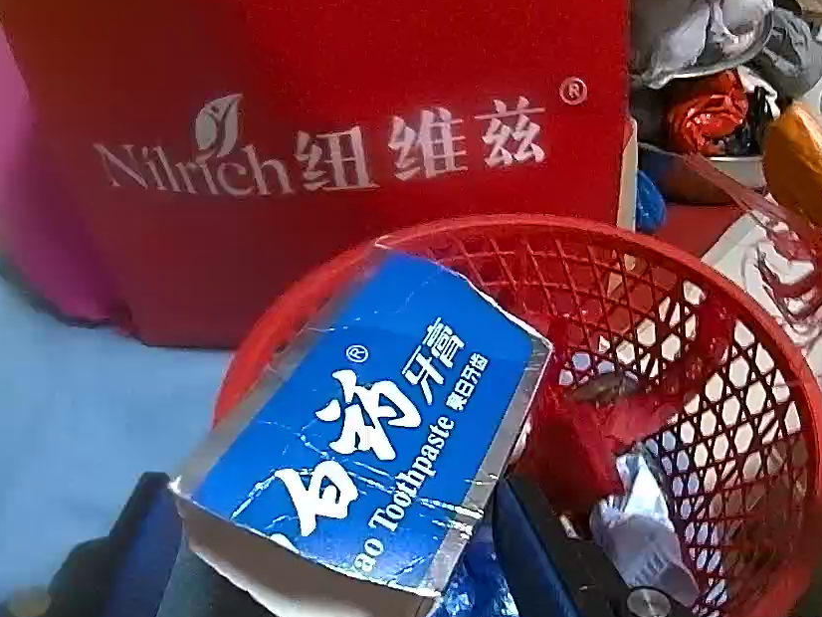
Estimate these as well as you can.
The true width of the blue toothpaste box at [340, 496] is 2.0 inches.
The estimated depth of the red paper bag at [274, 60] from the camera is 9.7 inches.
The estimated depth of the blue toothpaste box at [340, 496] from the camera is 4.3 inches.
